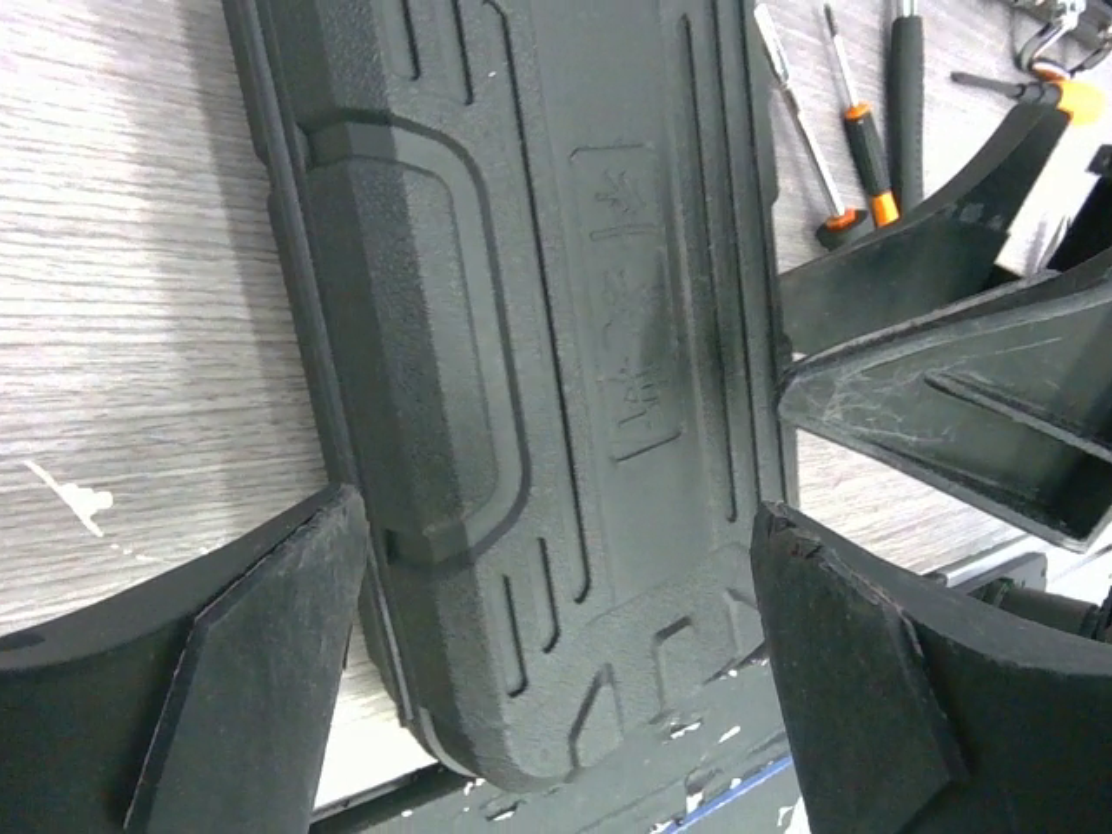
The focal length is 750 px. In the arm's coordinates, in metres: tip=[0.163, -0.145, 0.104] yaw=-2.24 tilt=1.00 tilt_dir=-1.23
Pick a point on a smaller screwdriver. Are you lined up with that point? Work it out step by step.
Smaller screwdriver: at (862, 134)
Going straight down, the gripper lands at: (479, 491)
Offset right in the image ≈ 0.258 m
Offset up in the image ≈ 0.139 m
Image right, in the arm's axes = (cos(yaw), sin(yaw)) = (cos(-2.24), sin(-2.24)) = (-0.620, -0.784)
Image up, in the arm's axes = (-sin(yaw), cos(yaw)) = (0.784, -0.620)
Move = offset right × image right + offset up × image up = 0.258 × (-0.620, -0.784) + 0.139 × (0.784, -0.620) = (-0.051, -0.288) m
New position = tip + move = (0.163, -0.145) + (-0.051, -0.288) = (0.112, -0.433) m
Distance to move = √((-0.051)² + (-0.288)²) = 0.292 m
Lined up (within 0.02 m)? 0.292 ≥ 0.02, so no
